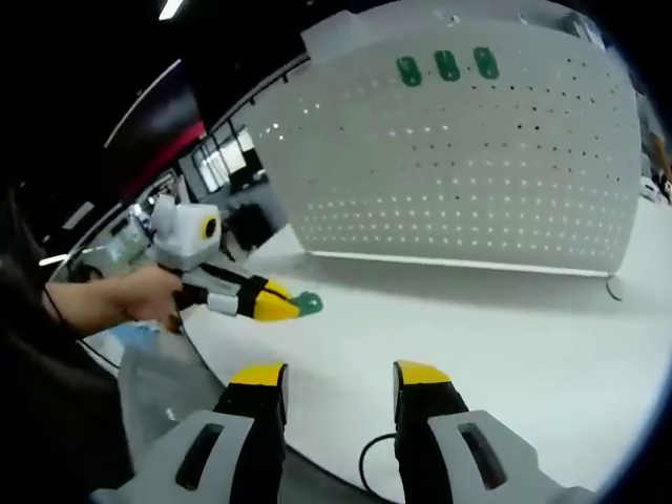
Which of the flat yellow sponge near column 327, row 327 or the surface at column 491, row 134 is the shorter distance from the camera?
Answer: flat yellow sponge not found
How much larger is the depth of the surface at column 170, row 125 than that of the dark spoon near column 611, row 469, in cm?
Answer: dark spoon not found
Please report the distance between the lens and the pegboard near column 473, row 158. Report lengths in cm.
Answer: 23.2
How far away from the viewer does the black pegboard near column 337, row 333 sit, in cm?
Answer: not in this picture
